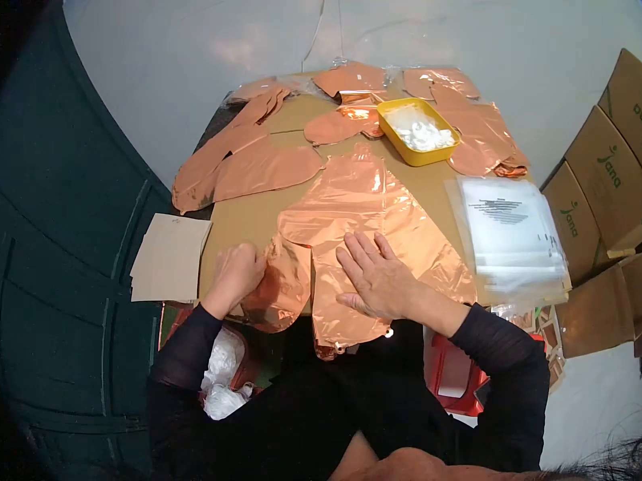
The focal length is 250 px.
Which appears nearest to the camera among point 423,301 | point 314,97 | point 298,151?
point 423,301

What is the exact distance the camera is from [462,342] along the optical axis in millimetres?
279

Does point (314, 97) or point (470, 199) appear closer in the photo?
point (470, 199)

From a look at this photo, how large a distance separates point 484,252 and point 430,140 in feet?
0.81

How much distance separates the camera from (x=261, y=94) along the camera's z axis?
2.225 ft

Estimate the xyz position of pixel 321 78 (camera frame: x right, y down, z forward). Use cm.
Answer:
(-1.3, -52.9, 68.1)

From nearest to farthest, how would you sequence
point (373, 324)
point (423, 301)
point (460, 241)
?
point (423, 301) → point (373, 324) → point (460, 241)

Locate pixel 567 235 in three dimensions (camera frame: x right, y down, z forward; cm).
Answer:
(140.1, -2.8, 87.5)

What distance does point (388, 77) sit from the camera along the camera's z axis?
641 millimetres

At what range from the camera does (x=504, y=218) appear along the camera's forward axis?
15.44 inches

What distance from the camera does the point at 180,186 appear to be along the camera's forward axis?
574 mm

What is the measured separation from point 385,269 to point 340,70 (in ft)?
2.34

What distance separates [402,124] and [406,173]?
12.2cm

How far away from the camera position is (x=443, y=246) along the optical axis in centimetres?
39.6

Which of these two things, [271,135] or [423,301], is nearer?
[423,301]

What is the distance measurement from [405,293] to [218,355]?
3.079 feet

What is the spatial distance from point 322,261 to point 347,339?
0.442 ft

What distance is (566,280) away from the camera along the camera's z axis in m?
0.31

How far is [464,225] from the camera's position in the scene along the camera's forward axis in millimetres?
403

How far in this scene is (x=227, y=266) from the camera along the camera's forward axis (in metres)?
0.35

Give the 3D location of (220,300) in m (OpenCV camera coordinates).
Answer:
(-0.143, 0.083, 0.318)

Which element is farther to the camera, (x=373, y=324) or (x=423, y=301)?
(x=373, y=324)

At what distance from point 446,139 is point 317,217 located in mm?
321
